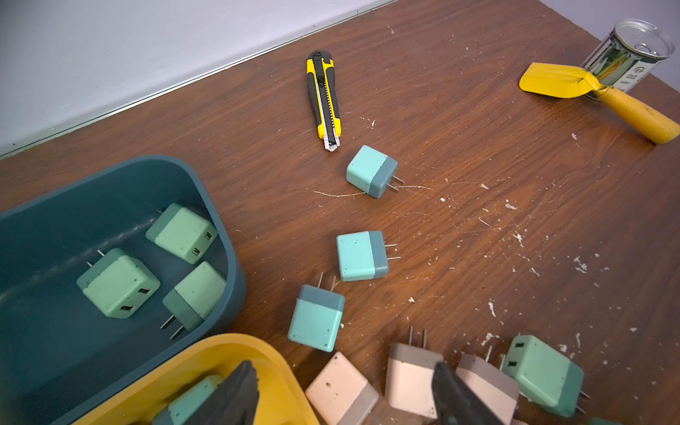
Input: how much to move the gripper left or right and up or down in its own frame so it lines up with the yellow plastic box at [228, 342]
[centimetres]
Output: left: 7.4, down: 4.5
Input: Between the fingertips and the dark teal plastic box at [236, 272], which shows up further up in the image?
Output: the dark teal plastic box at [236, 272]
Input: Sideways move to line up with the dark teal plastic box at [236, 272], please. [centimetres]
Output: left: 7.7
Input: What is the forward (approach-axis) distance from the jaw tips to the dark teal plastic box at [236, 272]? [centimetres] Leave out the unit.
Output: 8.3
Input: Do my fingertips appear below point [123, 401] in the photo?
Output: no
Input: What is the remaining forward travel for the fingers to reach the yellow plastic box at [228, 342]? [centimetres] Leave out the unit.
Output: 4.8
